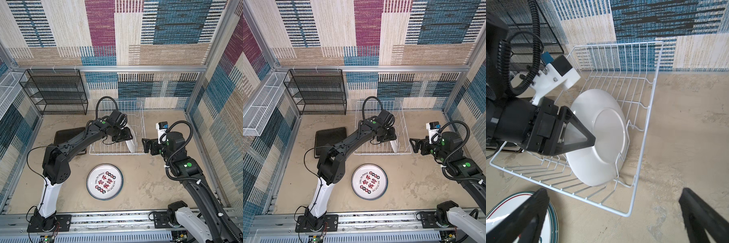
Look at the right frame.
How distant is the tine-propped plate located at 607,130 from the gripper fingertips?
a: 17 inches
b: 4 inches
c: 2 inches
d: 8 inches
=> d
